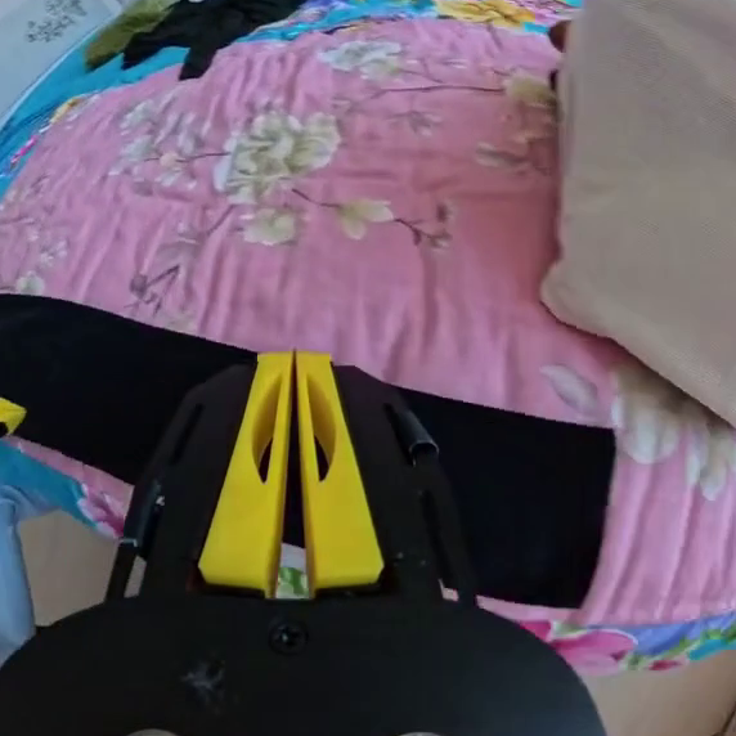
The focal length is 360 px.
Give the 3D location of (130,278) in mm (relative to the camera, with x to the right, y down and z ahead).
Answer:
(-303, -116, 386)

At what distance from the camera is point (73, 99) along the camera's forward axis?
0.652 meters

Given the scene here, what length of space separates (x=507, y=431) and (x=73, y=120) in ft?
3.797

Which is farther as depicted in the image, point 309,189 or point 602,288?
point 309,189

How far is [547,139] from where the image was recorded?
389 millimetres

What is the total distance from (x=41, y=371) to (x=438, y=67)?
2.409ft

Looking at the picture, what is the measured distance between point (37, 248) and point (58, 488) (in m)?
0.426

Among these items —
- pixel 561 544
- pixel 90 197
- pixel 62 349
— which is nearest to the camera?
pixel 561 544

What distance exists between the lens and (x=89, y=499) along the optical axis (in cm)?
33.6

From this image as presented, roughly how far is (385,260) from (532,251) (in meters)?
0.151

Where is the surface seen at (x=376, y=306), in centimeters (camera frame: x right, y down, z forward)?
(0.9, -5.7, 33.4)

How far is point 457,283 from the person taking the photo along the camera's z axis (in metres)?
0.335

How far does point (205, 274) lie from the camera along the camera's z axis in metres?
0.373

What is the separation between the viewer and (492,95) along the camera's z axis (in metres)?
0.423

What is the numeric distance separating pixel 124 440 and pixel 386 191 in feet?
1.293

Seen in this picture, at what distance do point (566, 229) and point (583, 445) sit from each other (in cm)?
18.2

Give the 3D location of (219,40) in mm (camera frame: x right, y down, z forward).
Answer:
(-311, -789, 589)

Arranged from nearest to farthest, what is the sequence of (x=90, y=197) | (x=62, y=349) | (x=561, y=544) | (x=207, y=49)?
1. (x=561, y=544)
2. (x=62, y=349)
3. (x=90, y=197)
4. (x=207, y=49)

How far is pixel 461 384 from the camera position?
304mm

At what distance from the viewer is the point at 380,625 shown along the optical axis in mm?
48

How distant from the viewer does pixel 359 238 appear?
1.186ft

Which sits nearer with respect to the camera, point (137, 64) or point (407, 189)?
point (407, 189)

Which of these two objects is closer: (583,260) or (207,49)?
(583,260)
